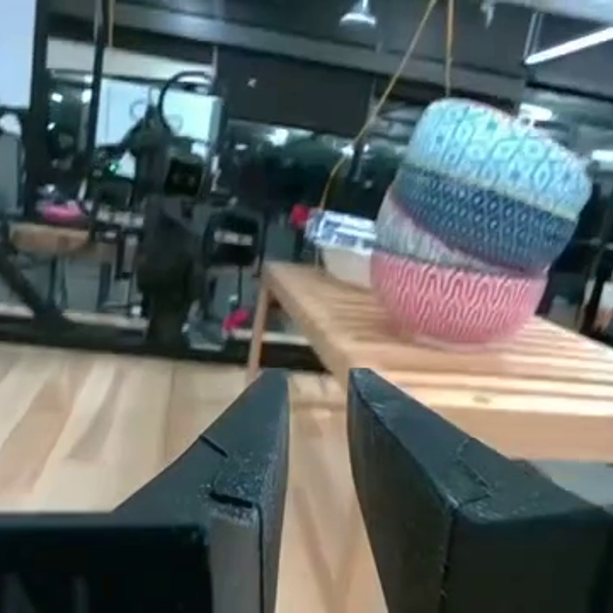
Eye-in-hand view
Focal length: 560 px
the wide blue-patterned bowl at 474,143 grasp width:
4.2 centimeters
depth of the wide blue-patterned bowl at 474,143:
32.1 centimeters
the wide blue-patterned bowl at 474,143 overall length:
10.8 centimeters
